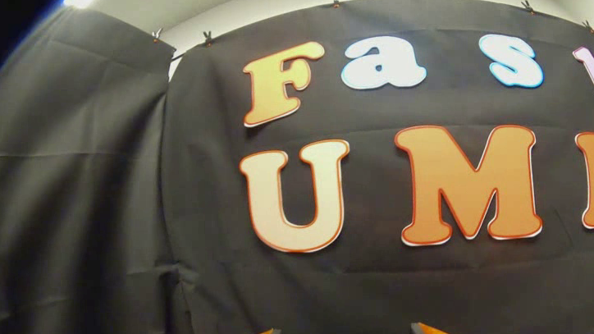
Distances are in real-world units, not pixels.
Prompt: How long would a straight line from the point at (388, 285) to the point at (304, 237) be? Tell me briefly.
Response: 267 mm or so.

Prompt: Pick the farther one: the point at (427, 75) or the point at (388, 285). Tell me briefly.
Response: I think the point at (427, 75).

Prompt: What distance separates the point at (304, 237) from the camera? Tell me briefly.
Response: Estimated at 700 mm.

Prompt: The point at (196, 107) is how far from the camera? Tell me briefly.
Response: Approximately 970 mm.

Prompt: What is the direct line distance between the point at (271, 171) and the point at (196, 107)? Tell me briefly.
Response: It's about 462 mm.

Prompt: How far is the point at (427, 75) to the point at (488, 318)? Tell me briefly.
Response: That's roughly 781 mm.

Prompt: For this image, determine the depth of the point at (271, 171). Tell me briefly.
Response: About 789 mm from the camera.

